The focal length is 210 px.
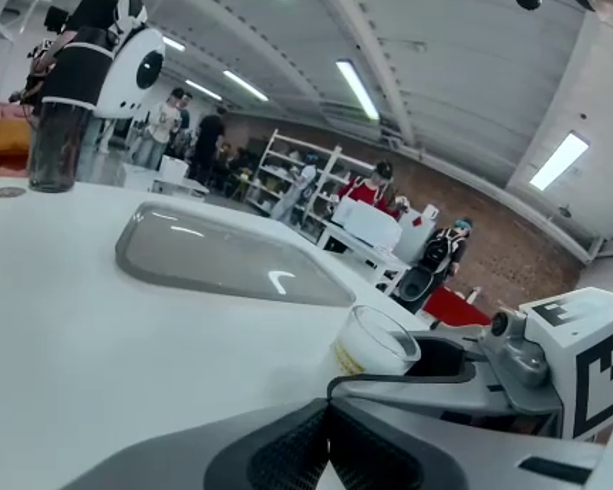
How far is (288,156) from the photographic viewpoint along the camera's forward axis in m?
4.908

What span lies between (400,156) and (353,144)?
3.448 ft

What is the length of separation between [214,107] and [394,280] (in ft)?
23.659

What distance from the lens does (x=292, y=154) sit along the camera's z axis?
488.6 centimetres

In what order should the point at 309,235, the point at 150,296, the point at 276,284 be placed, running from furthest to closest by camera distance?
1. the point at 309,235
2. the point at 276,284
3. the point at 150,296

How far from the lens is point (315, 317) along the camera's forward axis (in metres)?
0.279

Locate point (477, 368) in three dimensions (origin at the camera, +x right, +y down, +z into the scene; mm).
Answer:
(107, 74, 96)

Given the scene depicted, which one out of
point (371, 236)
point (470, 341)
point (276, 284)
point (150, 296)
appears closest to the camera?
point (470, 341)

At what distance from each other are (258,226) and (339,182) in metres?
3.836

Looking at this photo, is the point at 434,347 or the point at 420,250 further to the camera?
the point at 420,250

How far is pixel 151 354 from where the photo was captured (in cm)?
12.3

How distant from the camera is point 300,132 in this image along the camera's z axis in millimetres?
5223

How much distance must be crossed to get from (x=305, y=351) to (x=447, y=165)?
414.4cm

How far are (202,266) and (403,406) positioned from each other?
10.28 inches

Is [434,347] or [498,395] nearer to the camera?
[498,395]

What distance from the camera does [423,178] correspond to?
12.284 ft

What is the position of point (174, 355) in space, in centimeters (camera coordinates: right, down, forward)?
(-9.9, 7.6, 13.2)

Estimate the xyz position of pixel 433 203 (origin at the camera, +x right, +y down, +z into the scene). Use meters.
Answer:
(2.271, -0.830, 3.595)

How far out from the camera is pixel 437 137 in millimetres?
3298

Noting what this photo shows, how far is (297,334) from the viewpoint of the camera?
0.226 m

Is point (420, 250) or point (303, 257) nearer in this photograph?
point (303, 257)

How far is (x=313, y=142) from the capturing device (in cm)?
500.7

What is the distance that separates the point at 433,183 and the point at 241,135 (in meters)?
5.424
